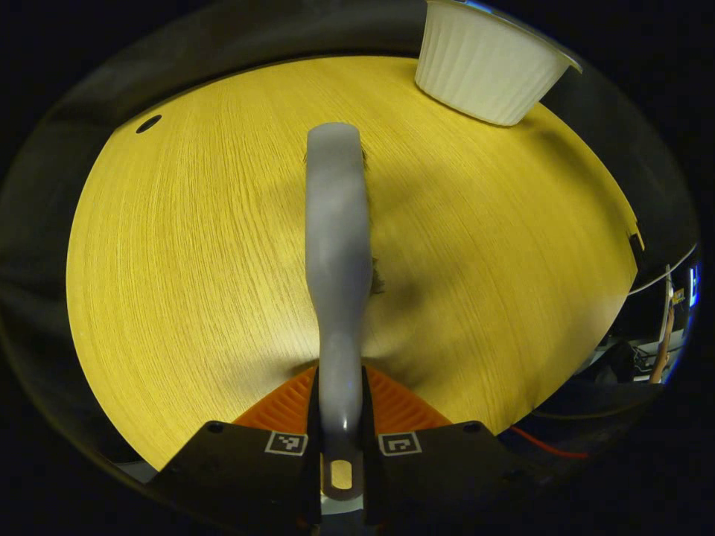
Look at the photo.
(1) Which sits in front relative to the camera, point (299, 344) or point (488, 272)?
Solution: Point (299, 344)
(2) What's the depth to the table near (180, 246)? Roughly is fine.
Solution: 14 centimeters
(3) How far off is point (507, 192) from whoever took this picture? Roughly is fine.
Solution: 18 centimeters
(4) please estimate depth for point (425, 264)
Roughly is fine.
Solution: 15 centimeters
